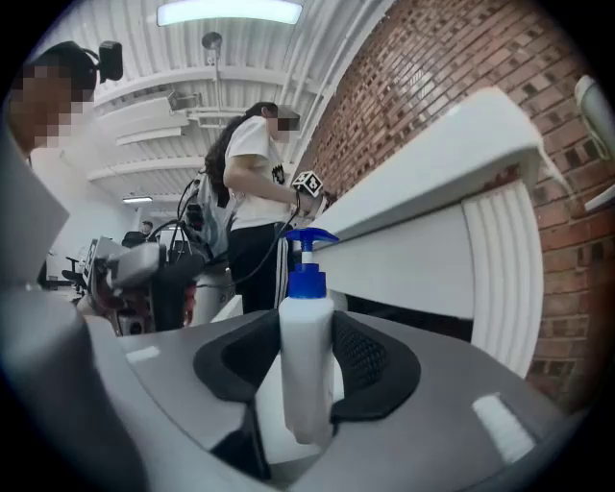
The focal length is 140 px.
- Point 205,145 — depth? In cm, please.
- 198.4 centimeters
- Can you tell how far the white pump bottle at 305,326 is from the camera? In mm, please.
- 92 millimeters
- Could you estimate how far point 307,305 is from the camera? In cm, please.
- 9.5 centimeters
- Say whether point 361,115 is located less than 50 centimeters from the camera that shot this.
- no
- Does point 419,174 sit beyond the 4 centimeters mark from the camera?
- yes
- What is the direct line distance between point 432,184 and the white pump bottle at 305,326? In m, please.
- 0.134 meters
